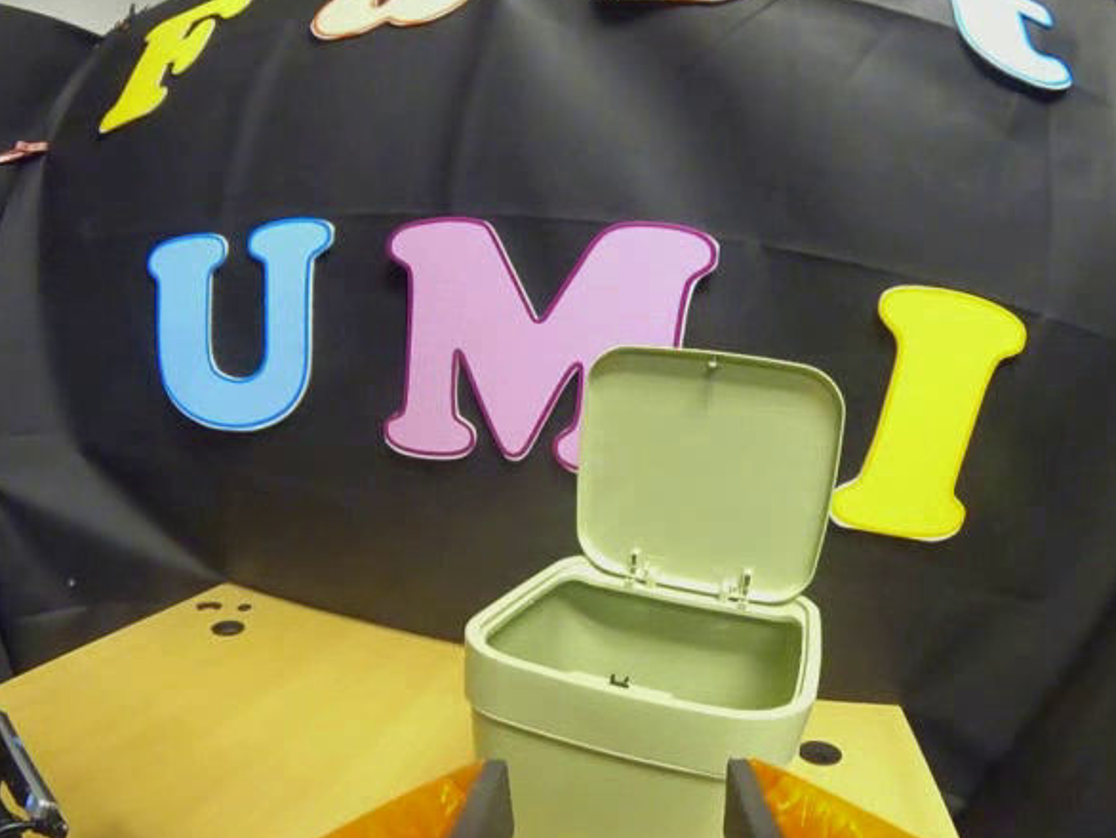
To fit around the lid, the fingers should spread 19.2cm.
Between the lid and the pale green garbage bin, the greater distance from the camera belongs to the pale green garbage bin.
